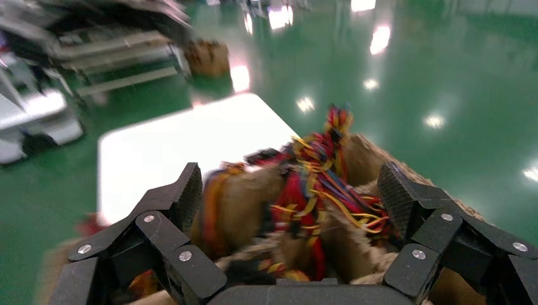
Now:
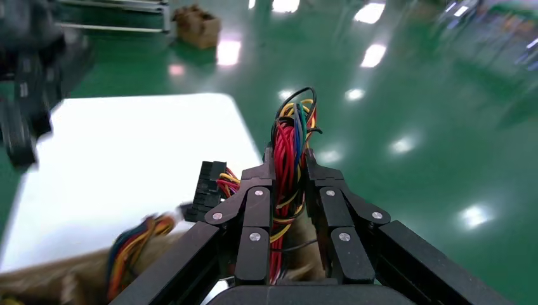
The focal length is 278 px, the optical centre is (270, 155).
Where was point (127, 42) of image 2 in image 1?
[150, 89]
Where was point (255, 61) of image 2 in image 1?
[267, 74]
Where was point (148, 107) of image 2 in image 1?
[186, 121]
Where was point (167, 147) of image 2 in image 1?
[212, 148]
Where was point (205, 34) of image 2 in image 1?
[216, 62]
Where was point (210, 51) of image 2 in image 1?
[224, 75]
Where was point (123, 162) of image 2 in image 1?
[178, 167]
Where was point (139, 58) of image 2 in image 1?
[163, 99]
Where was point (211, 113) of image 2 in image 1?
[243, 112]
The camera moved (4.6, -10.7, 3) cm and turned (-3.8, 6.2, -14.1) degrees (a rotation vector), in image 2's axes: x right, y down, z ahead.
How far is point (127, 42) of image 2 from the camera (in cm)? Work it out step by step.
In image 1: (150, 89)
Lens distortion: small
Without the rotation = (150, 89) rotated by (3.8, -6.2, 14.1) degrees = (134, 32)
Disparity in y = 32 - 42 = -10 px
Pixels from centre = 32 - 155 = -123 px
Depth = (focal length · move down - pixels from centre · move ahead) / disparity = (278 · (-10.7) - (-123) · 3) / (-10) = (-2974.6 - (-369)) / (-10) = -2605.6 / (-10) = 260.6 cm
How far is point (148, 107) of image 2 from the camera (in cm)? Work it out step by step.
In image 1: (186, 121)
Lens distortion: small
Without the rotation = (186, 121) rotated by (3.8, -6.2, 14.1) degrees = (165, 76)
Disparity in y = 76 - 107 = -31 px
Pixels from centre = 76 - 155 = -79 px
Depth = (focal length · move down - pixels from centre · move ahead) / disparity = (278 · (-10.7) - (-79) · 3) / (-31) = (-2974.6 - (-237)) / (-31) = -2737.6 / (-31) = 88.3 cm
